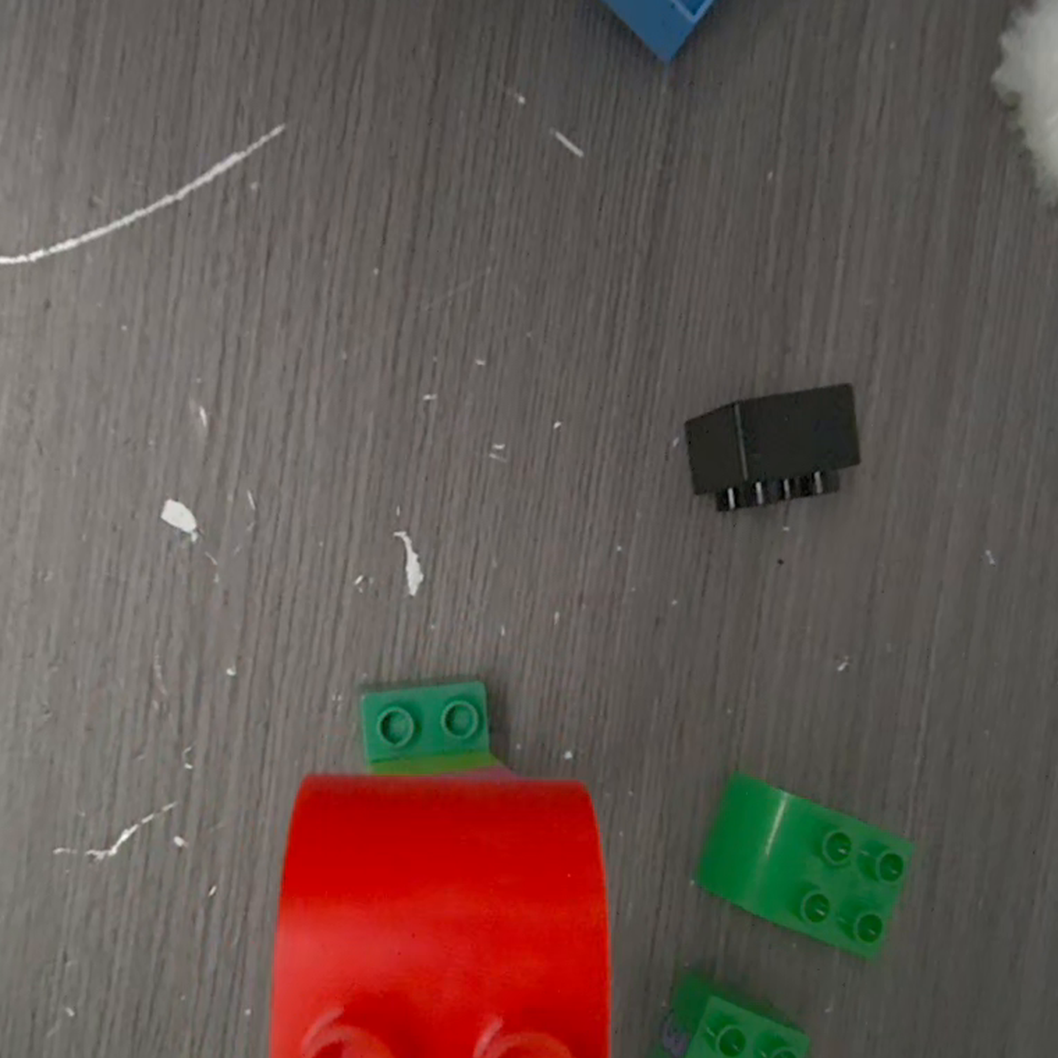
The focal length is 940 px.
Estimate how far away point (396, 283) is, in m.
0.248
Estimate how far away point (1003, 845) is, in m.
0.278
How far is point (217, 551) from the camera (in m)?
0.245
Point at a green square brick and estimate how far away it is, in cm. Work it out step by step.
Position in the image: (810, 867)
Endpoints: (711, 829), (896, 903)
Size in pixels = √((896 - 711)² + (903 - 829)²) = 199 px
Physical size ≈ 5.1 cm
Distance from the camera = focal length × physical size / size in pixels = 940 × 5.1 / 199 = 24.1 cm
